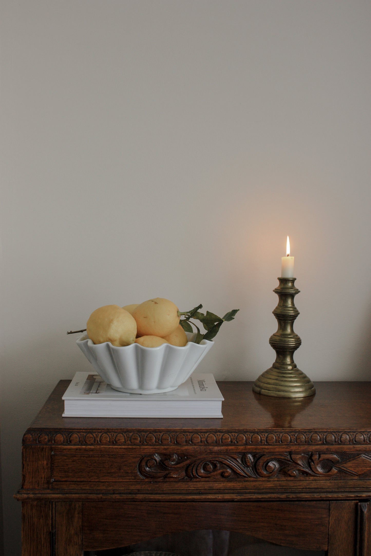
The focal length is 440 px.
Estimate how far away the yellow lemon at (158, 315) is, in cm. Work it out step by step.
Endpoints: (133, 317), (179, 317)
Actual size: about 8.3 cm
Apparent size = 179 - 133 = 46 px
Depth = focal length * actual size / apparent size = 440 * 8.3 / 46 = 79.4 cm
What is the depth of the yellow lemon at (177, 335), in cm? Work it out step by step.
Endpoints: (168, 343), (183, 329)
Actual size: about 3.8 cm
Apparent size = sqrt((183 - 168)^2 + (343 - 329)^2) = 21 px
Depth = focal length * actual size / apparent size = 440 * 3.8 / 21 = 79.6 cm
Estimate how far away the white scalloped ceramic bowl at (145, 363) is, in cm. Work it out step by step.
Endpoints: (76, 343), (209, 350)
Actual size: about 23.2 cm
Apparent size = sqrt((209 - 76)^2 + (350 - 343)^2) = 133 px
Depth = focal length * actual size / apparent size = 440 * 23.2 / 133 = 76.8 cm
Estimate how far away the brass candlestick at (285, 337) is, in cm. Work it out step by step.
Endpoints: (290, 277), (283, 397)
Actual size: about 25.7 cm
Apparent size = sqrt((290 - 283)^2 + (397 - 277)^2) = 120 px
Depth = focal length * actual size / apparent size = 440 * 25.7 / 120 = 94.2 cm
